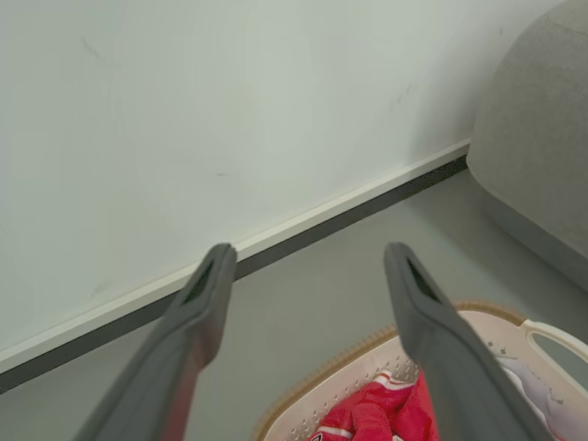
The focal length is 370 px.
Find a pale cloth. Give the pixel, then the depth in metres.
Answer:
(559, 420), 0.328 metres

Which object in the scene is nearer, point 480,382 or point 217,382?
point 480,382

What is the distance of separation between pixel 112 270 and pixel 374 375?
14.05 inches

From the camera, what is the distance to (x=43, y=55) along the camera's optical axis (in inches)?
12.79

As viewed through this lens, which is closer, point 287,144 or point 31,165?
point 31,165

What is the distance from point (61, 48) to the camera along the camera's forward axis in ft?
1.076

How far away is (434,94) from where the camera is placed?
1.910ft

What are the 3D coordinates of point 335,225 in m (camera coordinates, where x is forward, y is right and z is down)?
(0.644, 0.074, 0.009)

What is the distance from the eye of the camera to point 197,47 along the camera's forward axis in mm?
381

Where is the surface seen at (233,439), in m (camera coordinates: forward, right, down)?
(0.433, -0.072, 0.263)

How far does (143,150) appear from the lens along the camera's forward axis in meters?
0.417

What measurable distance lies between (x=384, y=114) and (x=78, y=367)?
58.8cm

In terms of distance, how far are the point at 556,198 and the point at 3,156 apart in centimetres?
60.7

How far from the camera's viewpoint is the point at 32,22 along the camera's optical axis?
12.11 inches

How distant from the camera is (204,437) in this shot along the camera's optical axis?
1.440 feet

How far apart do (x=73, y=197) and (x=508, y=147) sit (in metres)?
0.534

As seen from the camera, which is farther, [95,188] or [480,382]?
[95,188]

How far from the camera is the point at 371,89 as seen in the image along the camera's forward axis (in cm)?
51.9
